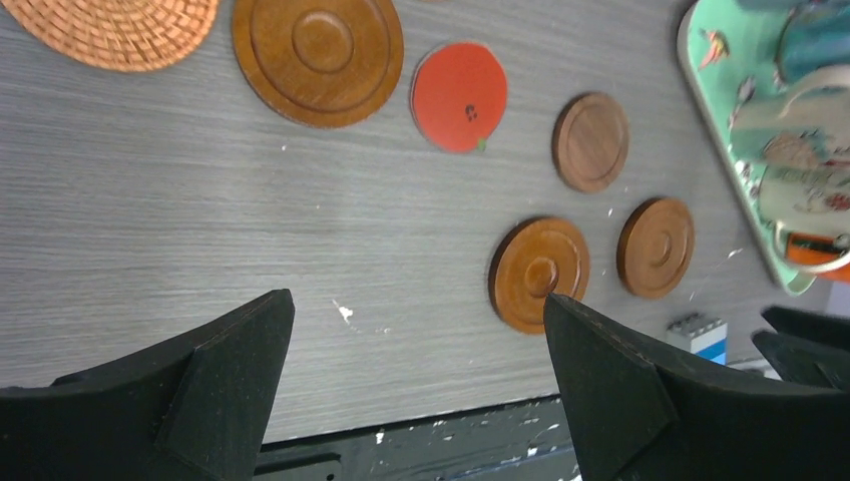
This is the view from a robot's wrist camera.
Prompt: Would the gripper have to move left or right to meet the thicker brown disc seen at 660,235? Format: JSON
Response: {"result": "right"}

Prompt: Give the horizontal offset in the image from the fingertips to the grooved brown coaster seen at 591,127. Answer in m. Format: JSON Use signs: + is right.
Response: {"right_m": 0.156}

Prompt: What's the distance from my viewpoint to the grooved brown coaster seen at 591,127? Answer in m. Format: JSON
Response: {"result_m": 0.391}

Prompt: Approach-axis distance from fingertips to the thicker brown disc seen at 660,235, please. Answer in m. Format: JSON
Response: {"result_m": 0.216}

